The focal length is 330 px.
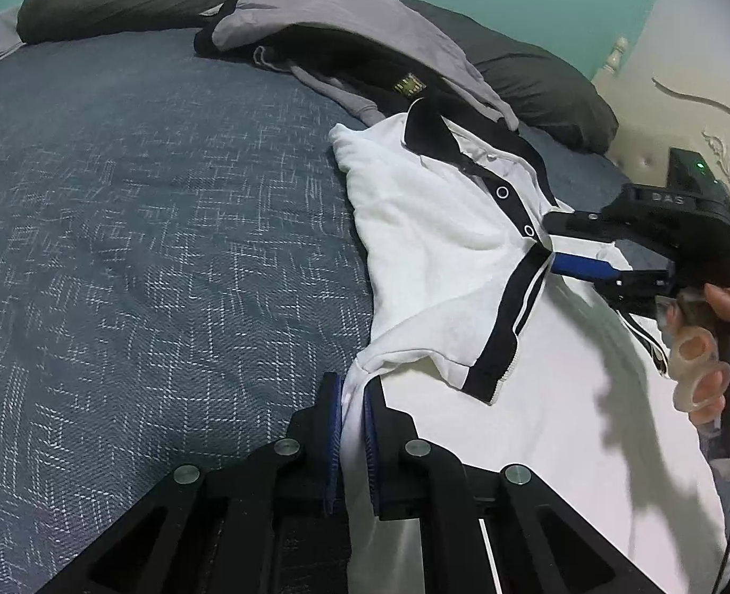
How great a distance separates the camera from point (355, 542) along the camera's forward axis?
0.102 metres

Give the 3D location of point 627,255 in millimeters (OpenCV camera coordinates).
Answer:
(488, -75, 456)

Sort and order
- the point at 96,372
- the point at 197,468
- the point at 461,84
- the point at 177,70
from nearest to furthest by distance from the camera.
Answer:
the point at 197,468 < the point at 96,372 < the point at 177,70 < the point at 461,84

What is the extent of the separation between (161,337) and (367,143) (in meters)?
0.194

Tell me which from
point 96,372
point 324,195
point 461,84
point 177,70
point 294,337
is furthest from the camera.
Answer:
point 461,84

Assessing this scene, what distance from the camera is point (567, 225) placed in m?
0.204

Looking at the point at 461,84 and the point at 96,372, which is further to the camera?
the point at 461,84

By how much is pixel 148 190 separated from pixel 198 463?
0.159 m

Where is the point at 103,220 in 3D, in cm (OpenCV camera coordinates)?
(-14.5, -4.3, 13.5)

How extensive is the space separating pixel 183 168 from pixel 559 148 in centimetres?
94.0

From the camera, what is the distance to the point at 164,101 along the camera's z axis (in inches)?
9.20

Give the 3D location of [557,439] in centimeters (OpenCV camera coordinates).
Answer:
(11.6, 8.5, 15.7)

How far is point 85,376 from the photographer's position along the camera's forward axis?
0.091m

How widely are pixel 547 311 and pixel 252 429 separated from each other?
0.217 metres

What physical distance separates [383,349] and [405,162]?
0.156 m

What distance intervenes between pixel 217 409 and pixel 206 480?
0.055 meters

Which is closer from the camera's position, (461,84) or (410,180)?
(410,180)

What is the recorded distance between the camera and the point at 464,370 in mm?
151

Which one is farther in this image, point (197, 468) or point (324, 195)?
point (324, 195)

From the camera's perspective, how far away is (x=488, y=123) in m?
0.362

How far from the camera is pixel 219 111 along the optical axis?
0.247 meters

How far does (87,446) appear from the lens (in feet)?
0.254

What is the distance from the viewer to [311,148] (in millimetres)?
249
